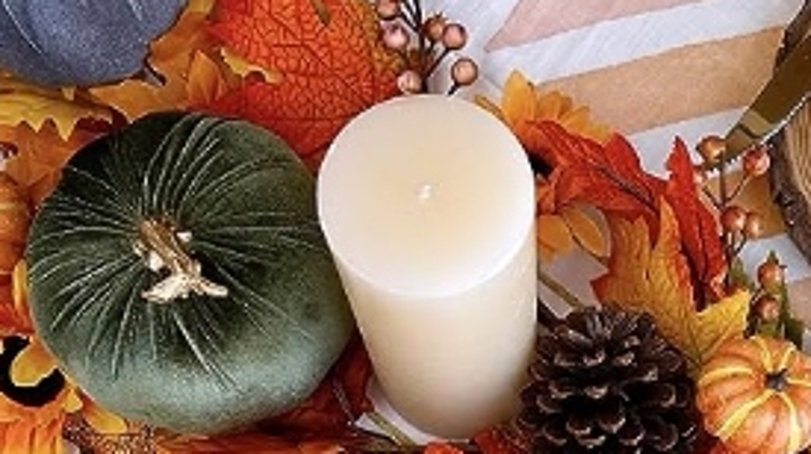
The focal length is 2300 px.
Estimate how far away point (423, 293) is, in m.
0.959
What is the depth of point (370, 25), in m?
1.187
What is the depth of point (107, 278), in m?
1.020
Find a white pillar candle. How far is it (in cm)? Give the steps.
Position in the image: (437, 257)
Edge pixels: (408, 98), (467, 434)
Size in the image = √((467 - 408)² + (434 - 98)²) = 341 px
Actual size ≈ 14.3 cm
Depth = focal length × actual size / size in the image = 2300 × 14.3 / 341 = 96.5 cm
